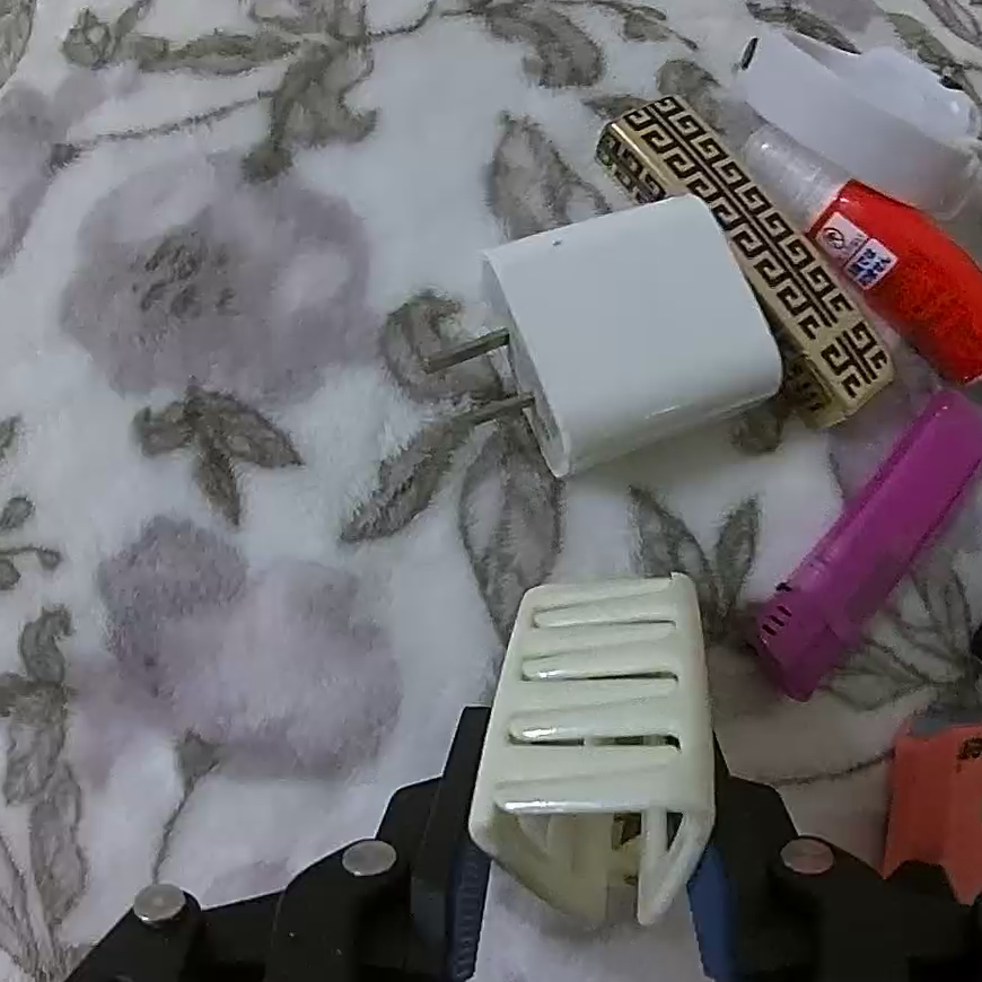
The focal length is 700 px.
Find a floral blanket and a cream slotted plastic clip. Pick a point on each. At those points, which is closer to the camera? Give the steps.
Floral blanket: at (97, 552), depth ≈ 11.4 cm
Cream slotted plastic clip: at (598, 720), depth ≈ 8.8 cm
Comparison: 8.8 < 11.4
Answer: cream slotted plastic clip
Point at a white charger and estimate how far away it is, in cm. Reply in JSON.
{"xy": [636, 333], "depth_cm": 11.0}
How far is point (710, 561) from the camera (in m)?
0.137
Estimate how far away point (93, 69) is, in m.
0.114
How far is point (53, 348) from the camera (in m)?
0.113
